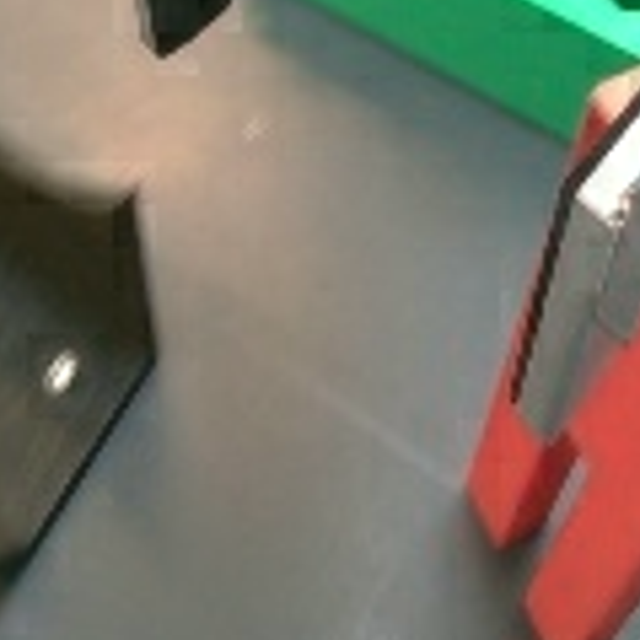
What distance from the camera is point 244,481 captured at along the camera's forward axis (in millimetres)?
314

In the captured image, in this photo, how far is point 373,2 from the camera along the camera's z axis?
409mm

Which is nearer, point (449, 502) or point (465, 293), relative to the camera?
point (449, 502)

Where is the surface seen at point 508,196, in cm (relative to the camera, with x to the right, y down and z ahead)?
(8.5, -4.2, 38.1)

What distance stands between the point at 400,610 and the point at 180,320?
0.124 metres

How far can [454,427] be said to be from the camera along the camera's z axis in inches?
12.92

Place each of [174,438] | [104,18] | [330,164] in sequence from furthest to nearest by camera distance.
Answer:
[104,18]
[330,164]
[174,438]

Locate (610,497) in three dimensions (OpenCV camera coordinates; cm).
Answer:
(8.0, 3.7, 23.2)

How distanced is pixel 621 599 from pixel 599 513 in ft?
0.076

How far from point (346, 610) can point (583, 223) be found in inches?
7.97

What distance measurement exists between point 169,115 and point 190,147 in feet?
0.062

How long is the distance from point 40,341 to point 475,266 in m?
0.182

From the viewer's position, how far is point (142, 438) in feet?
1.045

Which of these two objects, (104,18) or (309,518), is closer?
(309,518)

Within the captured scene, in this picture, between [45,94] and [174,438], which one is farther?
[45,94]

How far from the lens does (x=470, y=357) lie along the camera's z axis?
342 mm

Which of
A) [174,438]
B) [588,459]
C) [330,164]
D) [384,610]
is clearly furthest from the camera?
[330,164]

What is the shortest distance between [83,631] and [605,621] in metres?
0.172

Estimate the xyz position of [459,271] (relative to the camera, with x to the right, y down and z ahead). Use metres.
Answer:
(0.060, -0.015, 0.361)

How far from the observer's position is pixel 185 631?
288 millimetres

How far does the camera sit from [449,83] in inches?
16.19

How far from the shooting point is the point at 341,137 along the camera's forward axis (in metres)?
0.392

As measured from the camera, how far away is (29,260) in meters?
0.338
